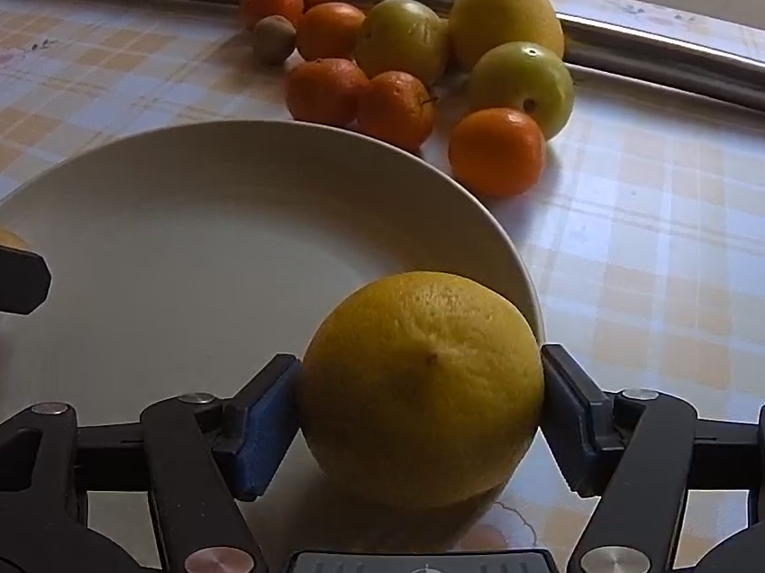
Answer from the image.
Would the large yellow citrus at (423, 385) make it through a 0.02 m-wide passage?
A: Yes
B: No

B

